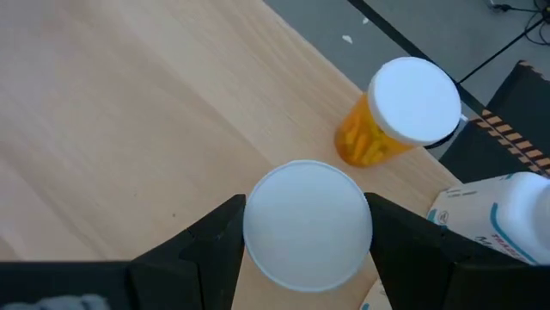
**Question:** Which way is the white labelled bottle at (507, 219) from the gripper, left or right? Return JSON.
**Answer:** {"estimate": "right"}

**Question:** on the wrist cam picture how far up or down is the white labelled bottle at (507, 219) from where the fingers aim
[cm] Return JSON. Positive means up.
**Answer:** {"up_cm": -1.8}

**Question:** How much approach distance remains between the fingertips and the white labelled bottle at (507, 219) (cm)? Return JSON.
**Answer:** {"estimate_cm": 1.7}

